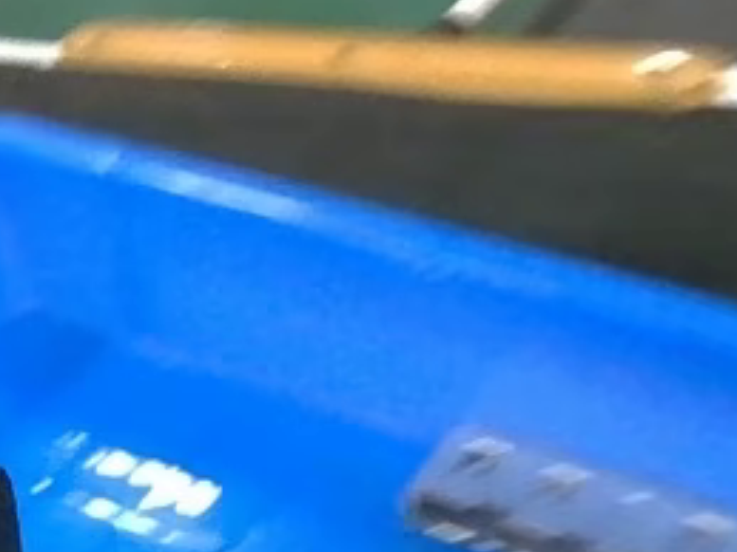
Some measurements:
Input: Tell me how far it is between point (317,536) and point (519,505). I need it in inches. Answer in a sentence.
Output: I get 2.4 inches.
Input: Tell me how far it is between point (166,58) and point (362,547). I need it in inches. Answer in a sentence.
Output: I get 16.3 inches.
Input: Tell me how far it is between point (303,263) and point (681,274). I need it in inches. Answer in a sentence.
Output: I get 6.6 inches.
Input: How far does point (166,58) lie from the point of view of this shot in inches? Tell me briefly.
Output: Somewhere near 27.6 inches.
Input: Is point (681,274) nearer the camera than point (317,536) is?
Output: No
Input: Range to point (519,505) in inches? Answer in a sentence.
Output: The depth is 13.5 inches.
